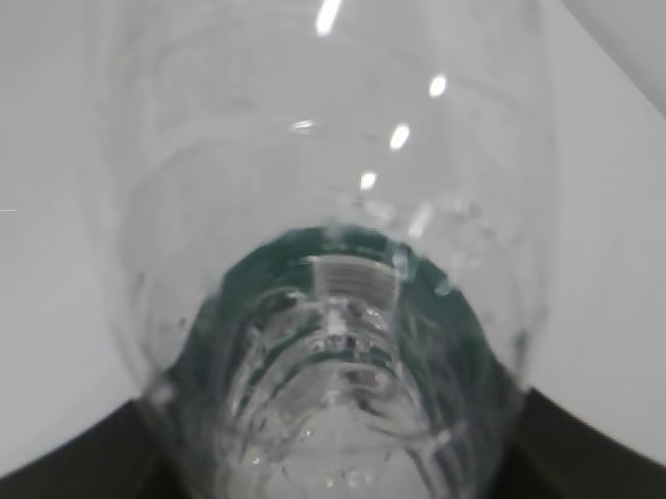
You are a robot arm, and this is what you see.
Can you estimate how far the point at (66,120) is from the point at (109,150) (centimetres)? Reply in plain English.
The distance is about 2.3 centimetres.
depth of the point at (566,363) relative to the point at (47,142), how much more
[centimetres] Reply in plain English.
About 8.1 centimetres.
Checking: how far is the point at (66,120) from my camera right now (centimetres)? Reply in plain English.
It's about 24.4 centimetres away.
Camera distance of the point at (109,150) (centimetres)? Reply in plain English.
The depth is 25.6 centimetres.
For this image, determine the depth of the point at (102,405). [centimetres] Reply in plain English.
It's about 21.0 centimetres away.
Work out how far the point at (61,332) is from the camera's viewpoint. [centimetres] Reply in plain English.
It's 21.3 centimetres away.
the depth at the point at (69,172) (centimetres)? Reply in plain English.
Estimated at 23.7 centimetres.
